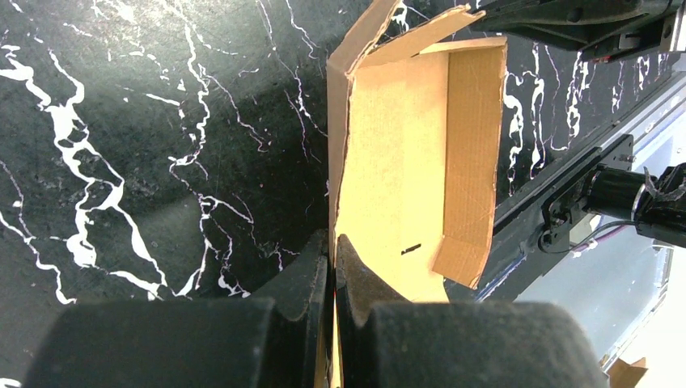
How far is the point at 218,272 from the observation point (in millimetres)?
241

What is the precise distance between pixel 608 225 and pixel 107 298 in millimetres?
611

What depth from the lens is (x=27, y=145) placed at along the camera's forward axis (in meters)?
0.171

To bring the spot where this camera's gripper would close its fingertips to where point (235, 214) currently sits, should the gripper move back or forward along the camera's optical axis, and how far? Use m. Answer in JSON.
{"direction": "forward", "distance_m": 0.087}

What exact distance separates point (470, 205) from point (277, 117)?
0.614 ft

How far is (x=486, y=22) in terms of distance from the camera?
25.2cm

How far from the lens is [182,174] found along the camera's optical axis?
0.212 metres

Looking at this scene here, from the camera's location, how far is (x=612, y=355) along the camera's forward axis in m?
0.754

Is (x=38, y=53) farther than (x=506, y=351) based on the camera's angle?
Yes

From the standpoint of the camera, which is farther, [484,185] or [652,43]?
[484,185]

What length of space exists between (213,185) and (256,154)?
3.4 centimetres

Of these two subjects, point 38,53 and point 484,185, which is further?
point 484,185

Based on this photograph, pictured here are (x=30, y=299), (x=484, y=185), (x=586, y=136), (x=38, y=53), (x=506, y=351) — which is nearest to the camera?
(x=506, y=351)

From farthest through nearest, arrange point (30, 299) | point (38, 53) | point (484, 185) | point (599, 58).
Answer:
point (484, 185) → point (599, 58) → point (30, 299) → point (38, 53)

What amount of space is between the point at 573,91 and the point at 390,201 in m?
0.282

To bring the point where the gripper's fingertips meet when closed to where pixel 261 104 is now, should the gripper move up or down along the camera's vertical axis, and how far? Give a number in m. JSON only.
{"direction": "up", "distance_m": 0.077}

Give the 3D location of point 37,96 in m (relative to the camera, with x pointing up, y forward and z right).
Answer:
(0.049, 0.169, -0.146)

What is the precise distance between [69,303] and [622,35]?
364 millimetres

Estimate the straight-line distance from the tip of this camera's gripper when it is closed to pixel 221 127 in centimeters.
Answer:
11.4

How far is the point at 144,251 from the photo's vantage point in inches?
8.38

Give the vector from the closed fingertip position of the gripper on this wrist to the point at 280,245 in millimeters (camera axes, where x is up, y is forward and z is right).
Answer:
(-18, 111, -39)

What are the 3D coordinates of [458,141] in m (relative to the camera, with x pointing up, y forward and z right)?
(0.048, 0.302, 0.105)

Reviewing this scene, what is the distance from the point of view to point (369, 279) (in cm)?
9.3

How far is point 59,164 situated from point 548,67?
1.410 feet

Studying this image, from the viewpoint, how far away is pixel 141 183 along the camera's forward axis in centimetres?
20.2

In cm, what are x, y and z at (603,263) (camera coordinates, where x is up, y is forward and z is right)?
(-11.3, 58.5, 45.3)

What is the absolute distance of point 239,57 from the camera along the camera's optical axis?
210mm
